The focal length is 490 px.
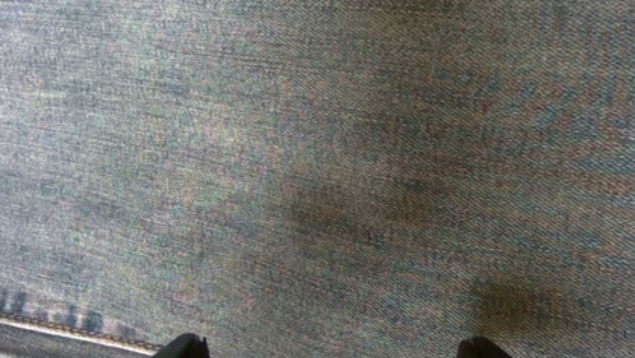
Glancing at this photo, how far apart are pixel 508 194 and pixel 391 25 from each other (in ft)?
0.176

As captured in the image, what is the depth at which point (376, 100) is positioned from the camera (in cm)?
13.3

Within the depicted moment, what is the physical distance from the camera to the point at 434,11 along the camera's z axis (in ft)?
0.407

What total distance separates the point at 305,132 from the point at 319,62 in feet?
0.066

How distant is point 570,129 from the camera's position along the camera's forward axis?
11.8cm

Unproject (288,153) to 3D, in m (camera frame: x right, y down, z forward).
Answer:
(-0.008, -0.007, 0.145)

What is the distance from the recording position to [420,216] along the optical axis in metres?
0.135

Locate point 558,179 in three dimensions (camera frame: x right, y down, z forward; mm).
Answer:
(60, 0, 121)

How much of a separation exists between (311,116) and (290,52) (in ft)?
0.062

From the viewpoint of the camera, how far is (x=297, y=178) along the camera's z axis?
14.6 cm

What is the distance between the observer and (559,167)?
121 mm

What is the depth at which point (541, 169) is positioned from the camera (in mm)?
122

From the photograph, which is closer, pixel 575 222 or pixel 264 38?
pixel 575 222

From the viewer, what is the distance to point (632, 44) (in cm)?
11.1

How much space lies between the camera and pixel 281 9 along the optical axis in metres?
0.138

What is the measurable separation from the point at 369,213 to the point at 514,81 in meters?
0.052

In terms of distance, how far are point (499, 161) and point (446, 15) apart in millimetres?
39

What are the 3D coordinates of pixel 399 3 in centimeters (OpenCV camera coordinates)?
(2.1, -4.5, 12.6)

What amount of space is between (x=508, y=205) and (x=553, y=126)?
2.3cm
